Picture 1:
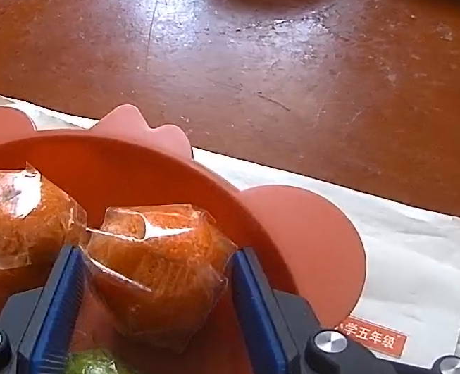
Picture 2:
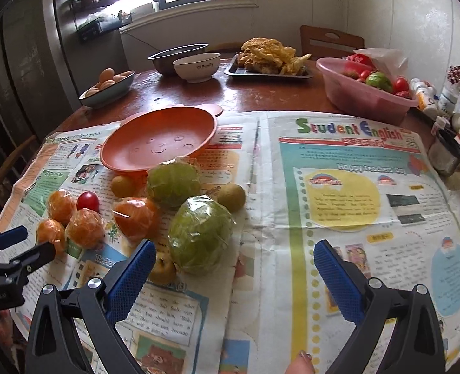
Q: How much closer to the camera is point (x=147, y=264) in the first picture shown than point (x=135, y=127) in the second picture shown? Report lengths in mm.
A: 152 millimetres
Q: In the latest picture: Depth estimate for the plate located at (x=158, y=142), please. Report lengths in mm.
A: 248 millimetres
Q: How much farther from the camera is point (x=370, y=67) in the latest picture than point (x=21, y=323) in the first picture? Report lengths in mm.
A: 203 millimetres
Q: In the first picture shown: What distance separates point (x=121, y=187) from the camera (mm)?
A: 142 millimetres
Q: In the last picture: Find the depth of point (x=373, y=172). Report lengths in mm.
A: 184 millimetres
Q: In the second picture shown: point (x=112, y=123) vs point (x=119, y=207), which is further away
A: point (x=112, y=123)
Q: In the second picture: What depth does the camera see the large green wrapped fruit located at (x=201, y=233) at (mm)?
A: 117 millimetres
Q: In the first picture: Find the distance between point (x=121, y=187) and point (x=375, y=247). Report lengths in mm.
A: 90 millimetres
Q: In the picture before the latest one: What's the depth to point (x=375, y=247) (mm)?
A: 146 millimetres
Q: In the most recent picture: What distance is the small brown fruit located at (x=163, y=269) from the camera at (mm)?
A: 120 millimetres
